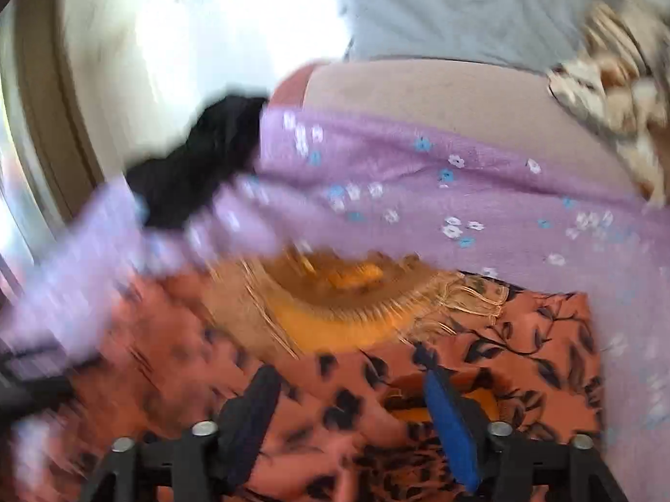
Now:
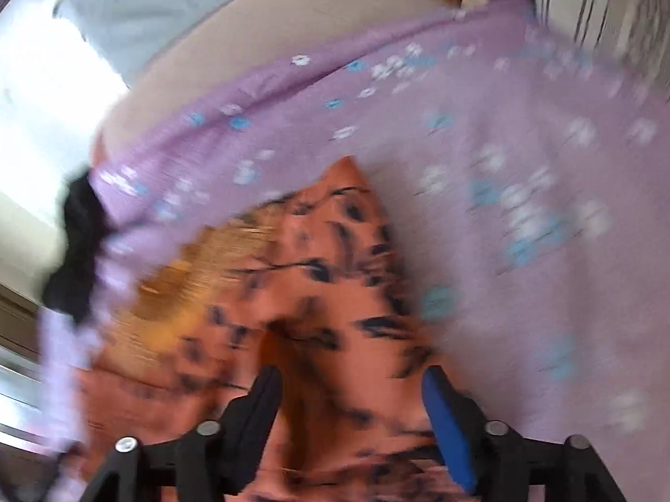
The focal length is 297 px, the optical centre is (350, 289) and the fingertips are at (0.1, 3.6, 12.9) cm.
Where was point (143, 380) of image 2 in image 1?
[253, 352]
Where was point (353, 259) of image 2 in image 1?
[582, 381]
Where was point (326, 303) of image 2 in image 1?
[552, 404]
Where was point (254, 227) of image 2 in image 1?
[482, 295]
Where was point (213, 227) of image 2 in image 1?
[422, 260]
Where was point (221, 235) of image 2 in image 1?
[436, 276]
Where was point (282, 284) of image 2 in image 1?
[511, 366]
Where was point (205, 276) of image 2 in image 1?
[409, 302]
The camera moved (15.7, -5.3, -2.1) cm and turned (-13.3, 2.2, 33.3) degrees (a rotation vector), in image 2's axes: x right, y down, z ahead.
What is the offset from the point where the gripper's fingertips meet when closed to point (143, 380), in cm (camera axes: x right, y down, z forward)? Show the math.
Same point in image 1: (253, 352)
Lens distortion: too large to triangulate
Depth by eye ~ 24.0 cm
Right of the camera ~ -21.2 cm
Down from the camera ~ 9.4 cm
Offset = (right, down, depth) - fingertips = (-21.2, 9.4, 24.0) - (0.1, 3.6, 12.9) = (-21.3, 5.8, 11.1) cm
If I closed now, would that point be between the fingertips? no
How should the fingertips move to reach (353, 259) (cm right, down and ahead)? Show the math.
Same point in image 1: (582, 381)
Lens distortion: too large to triangulate
Depth by eye ~ 19.1 cm
Right of the camera = (x - centre x) * depth / focal length = (353 - 350) * 19.1 / 297 = 0.2 cm
Down from the camera = (y - centre y) * depth / focal length = (259 - 289) * 19.1 / 297 = -1.9 cm
Offset = (right, down, depth) - fingertips = (0.2, -1.9, 19.1) - (0.1, 3.6, 12.9) = (0.1, -5.5, 6.2) cm
If I closed now, would that point be between the fingertips? no
